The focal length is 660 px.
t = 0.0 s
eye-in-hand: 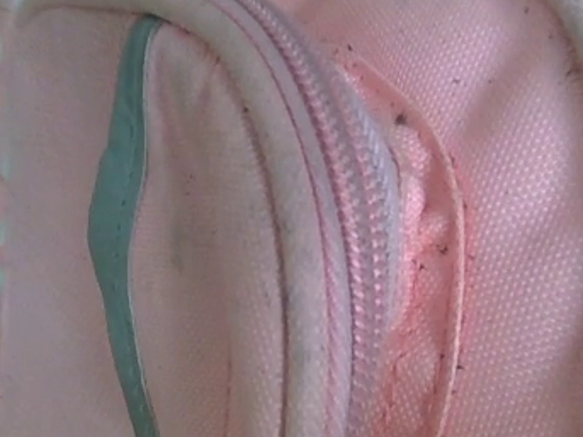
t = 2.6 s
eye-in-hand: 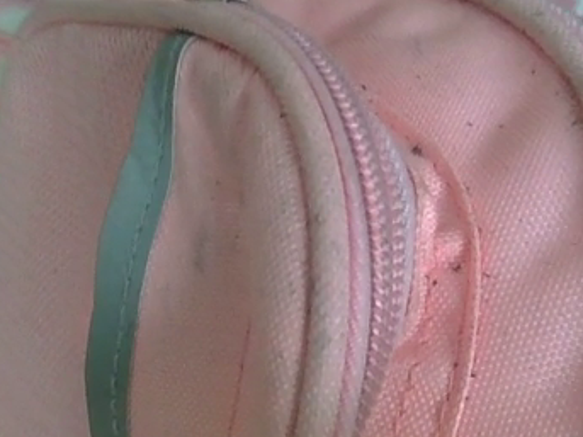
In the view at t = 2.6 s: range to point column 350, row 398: 78 mm.
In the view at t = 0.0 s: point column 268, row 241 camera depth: 81 mm.
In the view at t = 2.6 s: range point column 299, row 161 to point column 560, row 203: 43 mm.
